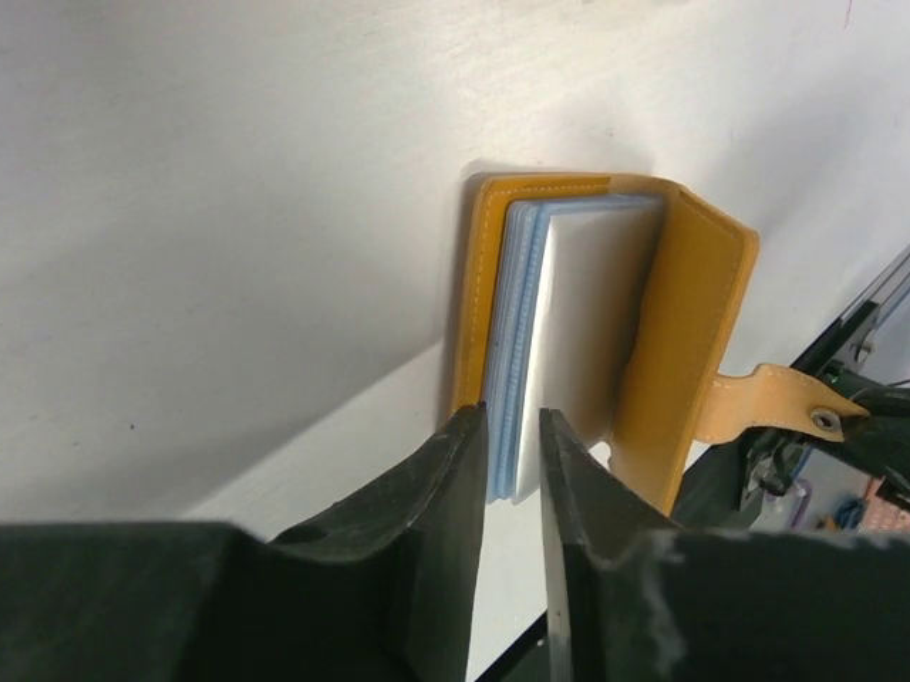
Please say distance from gripper finger tip until the card holder @ (683,404). (Unit: centimeters) Answer: 5.6 cm.
